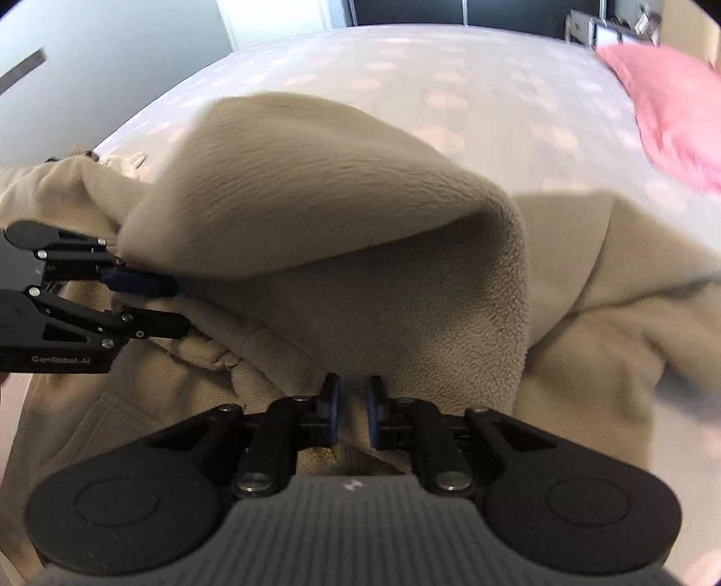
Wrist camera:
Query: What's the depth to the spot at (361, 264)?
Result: 13.9 cm.
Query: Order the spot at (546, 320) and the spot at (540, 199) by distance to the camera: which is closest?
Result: The spot at (546, 320).
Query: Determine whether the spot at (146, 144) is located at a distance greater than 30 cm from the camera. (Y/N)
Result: Y.
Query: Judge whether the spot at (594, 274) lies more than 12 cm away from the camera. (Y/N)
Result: Y.
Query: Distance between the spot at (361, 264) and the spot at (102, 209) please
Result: 29.4 cm.
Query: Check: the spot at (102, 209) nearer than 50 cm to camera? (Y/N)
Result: Y.
